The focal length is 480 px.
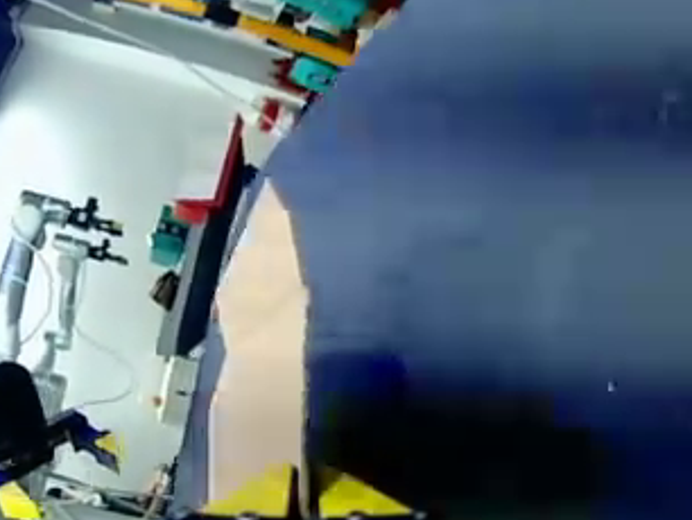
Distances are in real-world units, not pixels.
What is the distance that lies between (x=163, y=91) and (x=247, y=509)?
12.126ft

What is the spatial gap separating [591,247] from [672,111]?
0.05m

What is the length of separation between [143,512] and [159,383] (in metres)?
1.31

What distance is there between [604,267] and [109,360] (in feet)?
10.74

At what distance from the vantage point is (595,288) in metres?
0.13

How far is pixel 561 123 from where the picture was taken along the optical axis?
15.9 cm

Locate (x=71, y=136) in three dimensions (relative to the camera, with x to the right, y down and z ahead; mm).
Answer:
(-1950, -920, 2919)

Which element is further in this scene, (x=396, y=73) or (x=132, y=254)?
(x=132, y=254)

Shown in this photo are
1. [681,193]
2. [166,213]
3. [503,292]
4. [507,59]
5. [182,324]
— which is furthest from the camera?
[166,213]

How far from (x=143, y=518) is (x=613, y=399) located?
2036 mm

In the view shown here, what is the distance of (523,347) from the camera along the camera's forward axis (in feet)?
0.50

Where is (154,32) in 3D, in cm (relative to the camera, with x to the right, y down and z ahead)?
(-140.1, -175.3, 309.3)

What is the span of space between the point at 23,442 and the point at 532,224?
423mm

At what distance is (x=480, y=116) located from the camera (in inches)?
8.26

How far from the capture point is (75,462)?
2.52 m

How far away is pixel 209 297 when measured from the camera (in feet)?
4.37

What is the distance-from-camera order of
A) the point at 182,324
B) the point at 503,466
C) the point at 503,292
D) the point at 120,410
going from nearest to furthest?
1. the point at 503,466
2. the point at 503,292
3. the point at 182,324
4. the point at 120,410

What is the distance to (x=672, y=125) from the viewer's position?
0.370ft

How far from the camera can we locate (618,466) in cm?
10.1

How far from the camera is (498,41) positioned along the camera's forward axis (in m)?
0.21

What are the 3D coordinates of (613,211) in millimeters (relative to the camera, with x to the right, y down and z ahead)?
(83, -16, 130)

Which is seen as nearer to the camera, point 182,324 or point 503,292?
point 503,292

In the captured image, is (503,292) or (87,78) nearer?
(503,292)
